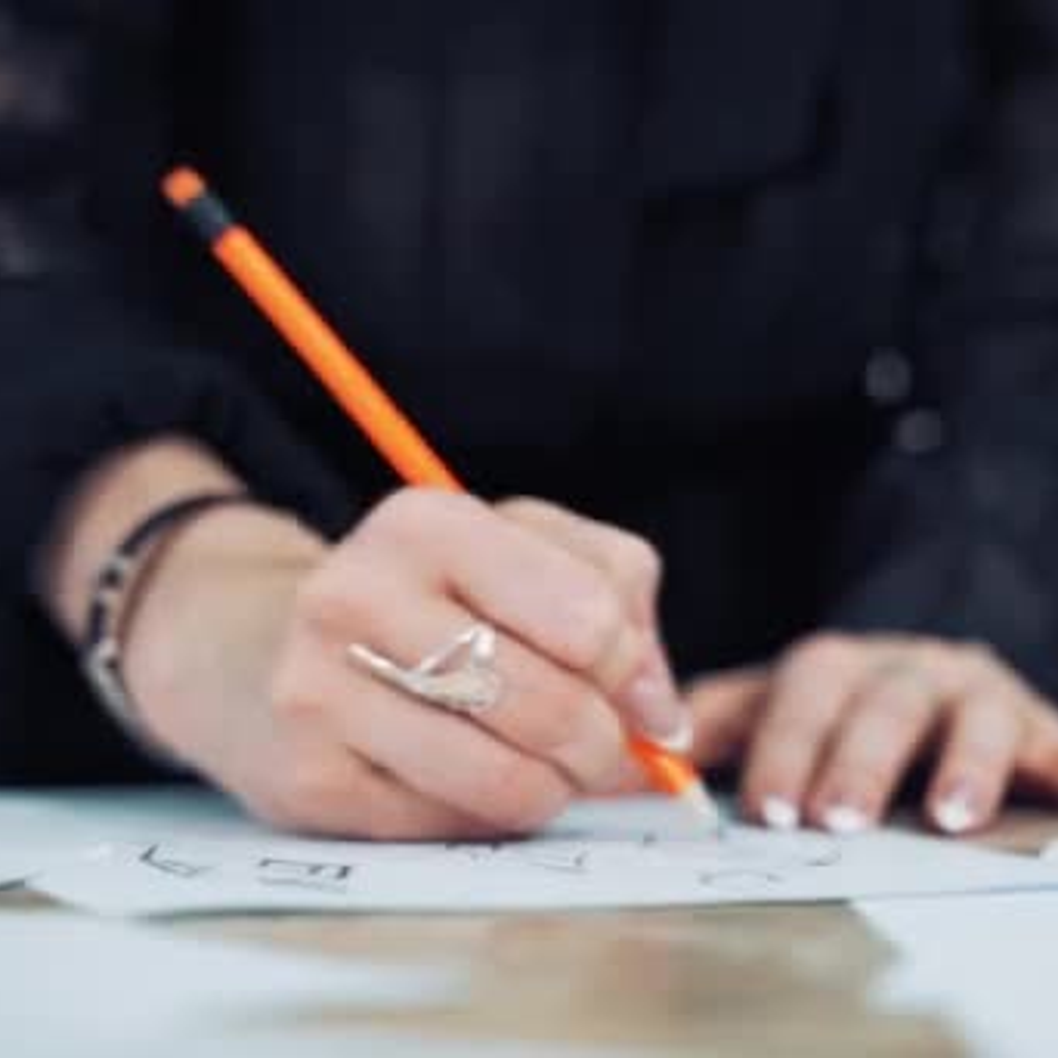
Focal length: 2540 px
Operator: Could you estimate how far the silver ring at (443, 672) is from the camera (cm)? A rough figure will do.
Robot: 48 cm
Operator: distance camera the orange pencil at (366, 403)
Give it in cm. A rough figure will do.
Robot: 52 cm
Operator: At what distance from the camera does the black beaded bracelet at (116, 610) appear (cm)? A rough figure will do.
Robot: 54 cm
Operator: Which lies at a shorter distance from the camera: the spot at pixel (54, 493) or the spot at pixel (756, 44)?
Robot: the spot at pixel (54, 493)
Operator: Any idea how far the silver ring at (443, 672) is from the orange pencil at (366, 403) (cm)? A rough figure will do.
Robot: 7 cm
Operator: Report the depth value at the spot at pixel (734, 1). Give it in cm. A rough figure will do.
Robot: 70 cm
